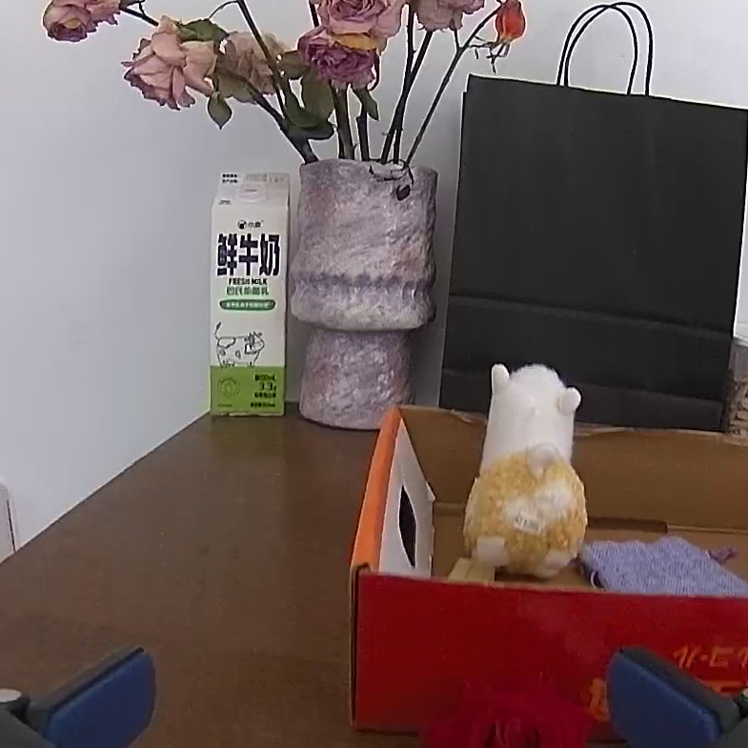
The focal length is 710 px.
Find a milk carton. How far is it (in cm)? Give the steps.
Pixel: (247, 322)
Opposite edges: (212, 292), (285, 294)
Apparent size = sqrt((285 - 212)^2 + (294 - 292)^2) = 73 px
Physical size: about 6.9 cm
Depth = focal length * physical size / apparent size = 710 * 6.9 / 73 = 67.1 cm
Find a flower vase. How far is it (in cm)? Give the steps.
Pixel: (364, 258)
Opposite edges: (289, 292), (430, 296)
Apparent size = sqrt((430 - 289)^2 + (296 - 292)^2) = 141 px
Physical size: about 12.5 cm
Depth = focal length * physical size / apparent size = 710 * 12.5 / 141 = 62.9 cm
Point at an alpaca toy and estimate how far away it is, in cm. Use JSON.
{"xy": [528, 515], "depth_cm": 31.5}
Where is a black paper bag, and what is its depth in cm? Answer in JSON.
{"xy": [596, 250], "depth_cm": 55.9}
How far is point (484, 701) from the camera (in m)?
0.227
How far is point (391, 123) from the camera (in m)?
0.542
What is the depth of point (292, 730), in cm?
26.2
